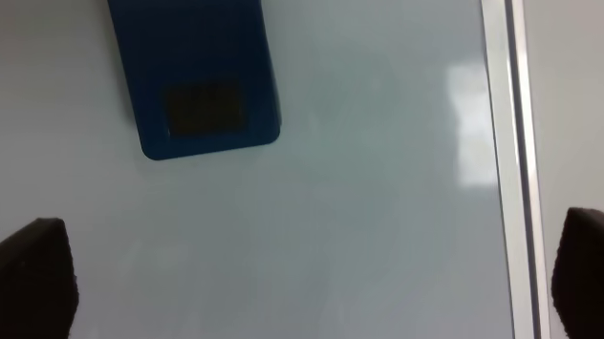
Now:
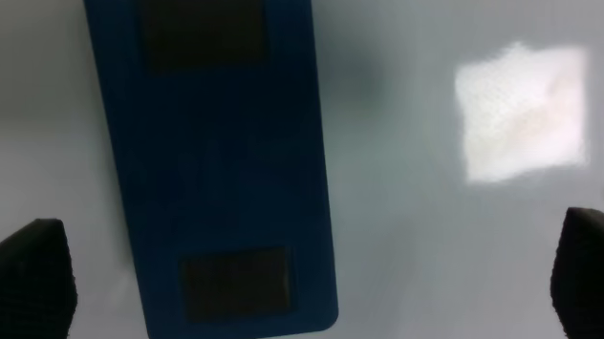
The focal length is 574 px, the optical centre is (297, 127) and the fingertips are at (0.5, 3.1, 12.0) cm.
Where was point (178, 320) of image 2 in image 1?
[164, 137]
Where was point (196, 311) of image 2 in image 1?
[177, 130]
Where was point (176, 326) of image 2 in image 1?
[162, 141]
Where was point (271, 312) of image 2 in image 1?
[233, 129]
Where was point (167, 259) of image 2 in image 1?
[154, 89]
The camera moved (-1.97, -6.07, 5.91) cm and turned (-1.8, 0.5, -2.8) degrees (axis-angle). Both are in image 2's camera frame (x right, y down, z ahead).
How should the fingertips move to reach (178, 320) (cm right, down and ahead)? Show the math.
Same point in image 1: (164, 137)
Lens distortion: small
Without the rotation = (164, 137) rotated by (1.8, -0.5, 2.8) degrees = (159, 112)
Shift in y = 112 - 320 = -208 px
Pixels from centre = 112 - 127 = -15 px
Depth = (focal length · move down - pixels from centre · move ahead) / shift = (574 · (-6.07) - (-15) · 5.91) / (-208) = (-3484.18 - (-88.65)) / (-208) = -3395.53 / (-208) = 16.3 cm
Right of the camera = (x - centre x) · depth / focal length = (178 - 297) · 16.3 / 574 = -3.4 cm
Down from the camera = (y - centre y) · depth / focal length = (320 - 127) · 16.3 / 574 = 5.5 cm
Offset = (right, down, depth) - fingertips = (-3.4, 5.5, 16.3) - (0.5, 3.1, 12.0) = (-3.9, 2.4, 4.3) cm
Is that point where the fingertips would close? no
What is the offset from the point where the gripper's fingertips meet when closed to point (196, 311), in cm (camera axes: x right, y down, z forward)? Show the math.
Same point in image 1: (177, 130)
Lens distortion: small
Without the rotation = (177, 130) rotated by (1.8, -0.5, 2.8) degrees = (172, 106)
Shift in y = 106 - 311 = -205 px
Pixels from centre = 106 - 127 = -21 px
Depth = (focal length · move down - pixels from centre · move ahead) / shift = (574 · (-6.07) - (-21) · 5.91) / (-205) = (-3484.18 - (-124.11)) / (-205) = -3360.07 / (-205) = 16.4 cm
Right of the camera = (x - centre x) · depth / focal length = (196 - 297) · 16.4 / 574 = -2.9 cm
Down from the camera = (y - centre y) · depth / focal length = (311 - 127) · 16.4 / 574 = 5.3 cm
Offset = (right, down, depth) - fingertips = (-2.9, 5.3, 16.4) - (0.5, 3.1, 12.0) = (-3.4, 2.2, 4.4) cm
Is that point where the fingertips would close? no
